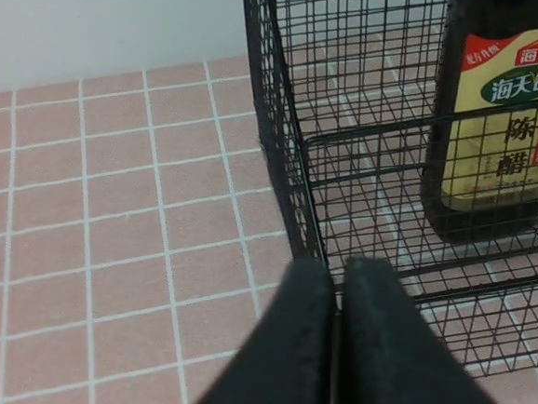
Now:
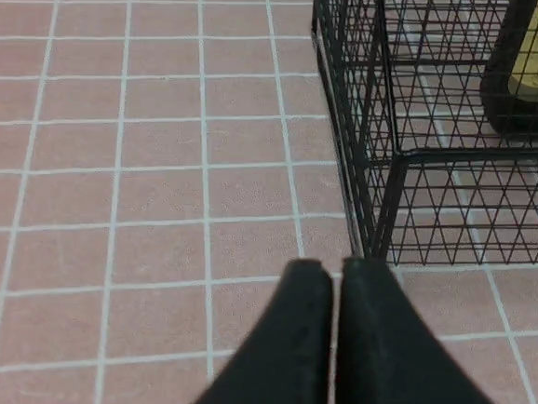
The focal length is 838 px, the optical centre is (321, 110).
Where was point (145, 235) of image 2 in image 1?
[123, 387]
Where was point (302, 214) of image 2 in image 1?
hidden
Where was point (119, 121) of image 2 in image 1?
[86, 269]
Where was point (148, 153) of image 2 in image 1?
[117, 298]
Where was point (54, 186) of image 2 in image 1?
[31, 349]
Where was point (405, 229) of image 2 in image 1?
hidden
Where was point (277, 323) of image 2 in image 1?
on the gripper
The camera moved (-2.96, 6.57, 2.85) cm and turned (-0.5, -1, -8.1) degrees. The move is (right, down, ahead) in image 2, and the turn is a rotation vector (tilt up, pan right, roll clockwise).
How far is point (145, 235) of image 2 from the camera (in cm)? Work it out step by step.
Match in image 1: (123, 387)
Lens distortion: small
Without the rotation = (123, 387) rotated by (0.5, 1, 8.1) degrees = (103, 348)
Disparity in y = 348 - 235 = 113 px
Pixels from centre = 348 - 110 = 238 px
Depth = (focal length * move down - pixels from centre * move ahead) / disparity = (838 * 6.57 - 238 * 2.85) / 113 = (5505.66 - 678.3) / 113 = 4827.36 / 113 = 42.7 cm
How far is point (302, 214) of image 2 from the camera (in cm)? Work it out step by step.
Match in image 1: hidden, so can't triangulate
Depth ≈ 45.2 cm
